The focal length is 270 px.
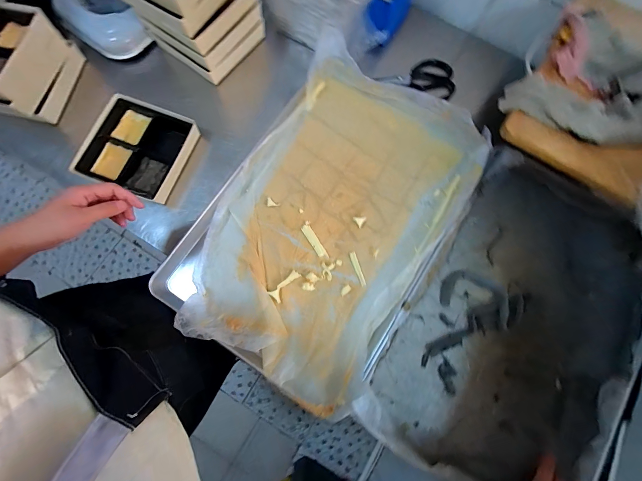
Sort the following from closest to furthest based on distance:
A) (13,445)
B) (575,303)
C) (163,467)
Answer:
(13,445) → (163,467) → (575,303)

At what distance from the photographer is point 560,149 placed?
1.366 ft

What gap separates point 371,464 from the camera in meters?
1.119

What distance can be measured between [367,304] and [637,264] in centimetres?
50.3

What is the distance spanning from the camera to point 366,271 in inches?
20.19

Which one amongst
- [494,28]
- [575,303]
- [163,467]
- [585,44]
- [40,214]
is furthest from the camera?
[494,28]

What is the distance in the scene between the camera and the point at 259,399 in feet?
3.813

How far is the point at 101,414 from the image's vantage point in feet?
0.645

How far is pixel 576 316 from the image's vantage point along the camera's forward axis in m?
0.509

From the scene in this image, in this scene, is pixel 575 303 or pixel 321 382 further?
pixel 575 303

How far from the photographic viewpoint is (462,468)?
45.1 centimetres

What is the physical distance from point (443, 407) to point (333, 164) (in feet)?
1.624

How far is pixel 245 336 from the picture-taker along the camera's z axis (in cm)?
47.1

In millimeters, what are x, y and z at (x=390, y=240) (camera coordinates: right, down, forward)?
(136, 0, 531)

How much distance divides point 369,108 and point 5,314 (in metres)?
0.602

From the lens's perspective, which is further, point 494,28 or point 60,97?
point 494,28

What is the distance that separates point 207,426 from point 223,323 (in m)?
0.927

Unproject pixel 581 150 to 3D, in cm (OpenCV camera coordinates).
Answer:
(39.5, -13.6, 41.4)

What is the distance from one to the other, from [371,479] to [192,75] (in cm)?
149.1

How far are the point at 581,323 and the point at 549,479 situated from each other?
26.4 centimetres

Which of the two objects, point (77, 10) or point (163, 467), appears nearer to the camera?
point (163, 467)

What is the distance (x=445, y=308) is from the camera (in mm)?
506

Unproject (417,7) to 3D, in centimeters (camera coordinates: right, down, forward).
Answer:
(22.9, -55.3, 64.8)
